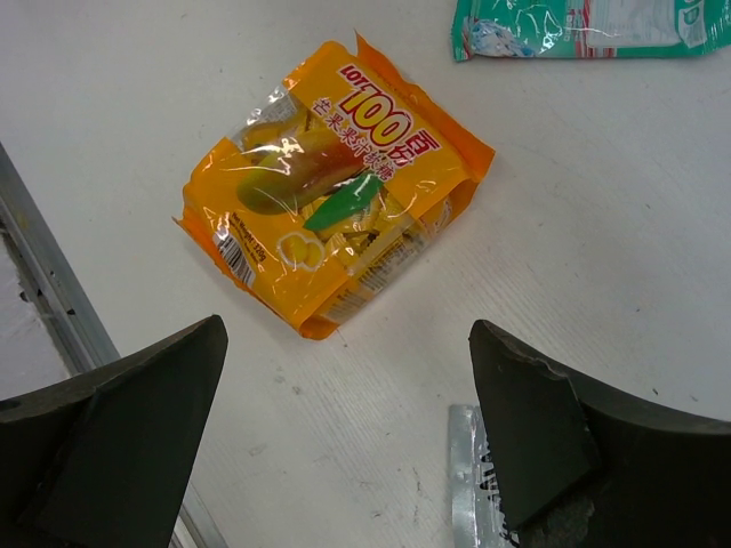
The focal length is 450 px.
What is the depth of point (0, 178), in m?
0.402
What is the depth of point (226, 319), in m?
0.340
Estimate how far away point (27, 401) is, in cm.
7.9
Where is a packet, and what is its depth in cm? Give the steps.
Pixel: (321, 199)
Edge pixels: (234, 281), (425, 94)
Size in the image = sqrt((425 - 234)^2 + (281 - 94)^2) = 267 px
Actual size ≈ 17.0 cm
Depth = focal length * actual size / size in the image = 450 * 17.0 / 267 = 28.7 cm
